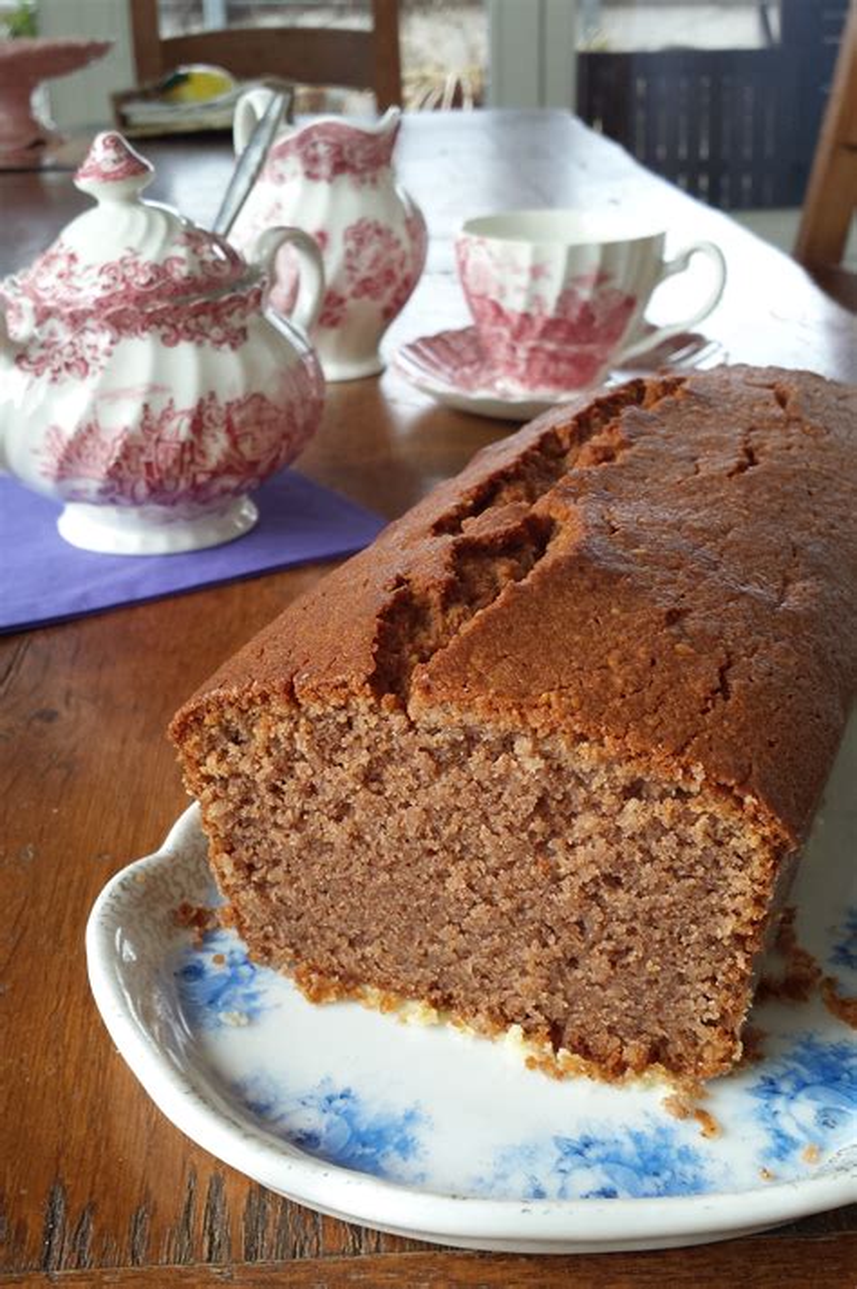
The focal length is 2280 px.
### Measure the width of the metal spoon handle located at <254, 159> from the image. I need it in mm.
around 9 millimeters

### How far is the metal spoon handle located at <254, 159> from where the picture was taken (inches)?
around 35.9 inches

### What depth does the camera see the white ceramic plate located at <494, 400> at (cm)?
around 90.9 centimeters

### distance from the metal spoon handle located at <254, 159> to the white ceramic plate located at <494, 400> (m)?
around 0.136 meters

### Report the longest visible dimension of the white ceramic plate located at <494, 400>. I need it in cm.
around 13.4 centimeters

